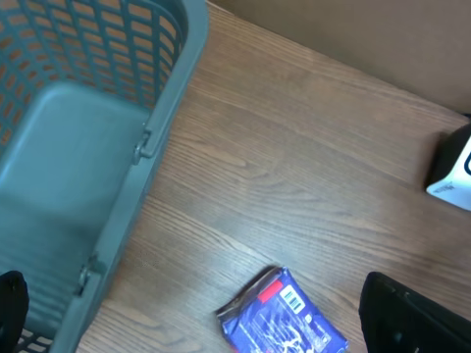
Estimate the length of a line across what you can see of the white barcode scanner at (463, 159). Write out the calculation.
Physical span: about 12.9 cm
Opposite edges: (463, 126), (463, 208)
Apparent span = 208 - 126 = 82 px
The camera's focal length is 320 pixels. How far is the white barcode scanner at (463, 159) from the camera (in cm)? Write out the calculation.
Distance from the camera = focal length * physical span / apparent span = 320 * 12.9 / 82 = 50.3 cm
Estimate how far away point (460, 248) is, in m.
0.502
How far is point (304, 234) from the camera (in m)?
0.505
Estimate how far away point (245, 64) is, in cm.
57.8
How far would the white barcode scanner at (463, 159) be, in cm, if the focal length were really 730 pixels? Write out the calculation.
Distance from the camera = focal length * physical span / apparent span = 730 * 12.9 / 82 = 114.8 cm
